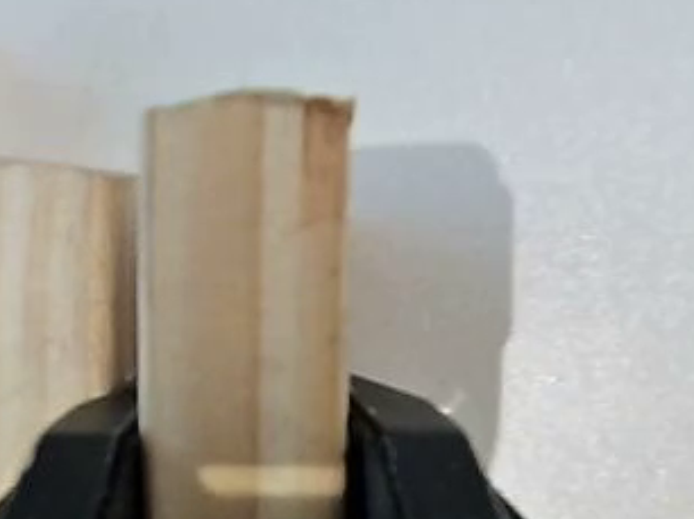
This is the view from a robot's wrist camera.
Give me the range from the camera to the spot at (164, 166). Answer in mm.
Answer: 75 mm.
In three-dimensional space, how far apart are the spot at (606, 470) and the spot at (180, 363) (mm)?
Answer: 66 mm.
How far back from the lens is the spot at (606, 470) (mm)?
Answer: 102 mm.
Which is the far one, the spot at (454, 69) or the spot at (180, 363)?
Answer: The spot at (454, 69).
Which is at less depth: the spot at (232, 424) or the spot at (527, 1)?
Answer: The spot at (232, 424).
